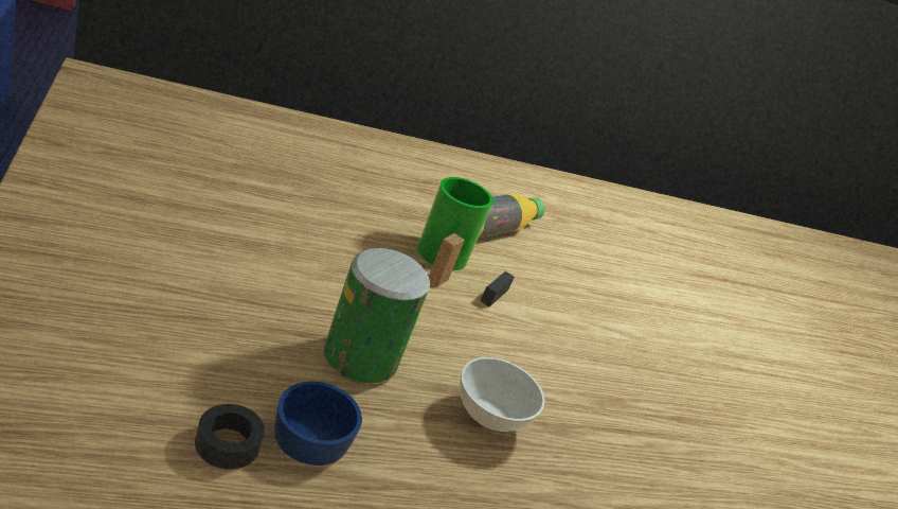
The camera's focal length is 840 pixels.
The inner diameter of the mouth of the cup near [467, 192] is 5.7 cm.
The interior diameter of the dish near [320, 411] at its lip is 6.3 cm.
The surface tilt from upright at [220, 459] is 0°.
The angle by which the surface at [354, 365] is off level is 90°.
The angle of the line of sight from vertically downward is 59°.
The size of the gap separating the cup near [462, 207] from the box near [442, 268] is 1.2 cm.
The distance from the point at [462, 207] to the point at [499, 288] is 10.2 cm.
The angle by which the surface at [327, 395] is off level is 85°.
